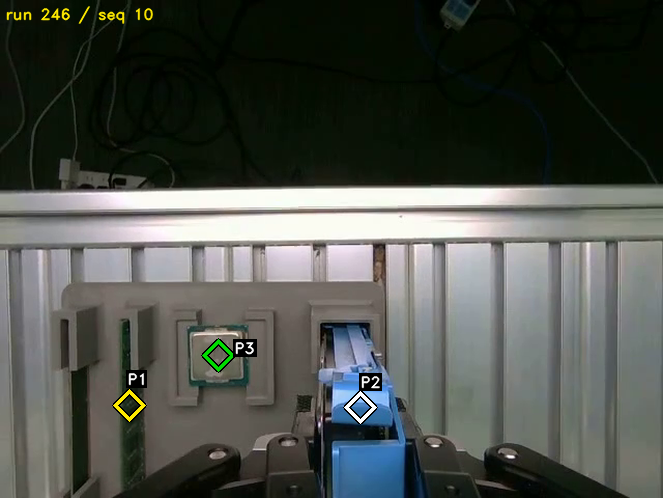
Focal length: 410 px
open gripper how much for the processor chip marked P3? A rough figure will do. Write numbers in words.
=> Four centimetres.
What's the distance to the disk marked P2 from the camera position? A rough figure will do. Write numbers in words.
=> Twelve centimetres.
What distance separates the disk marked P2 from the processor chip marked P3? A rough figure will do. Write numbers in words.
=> Fifteen centimetres.
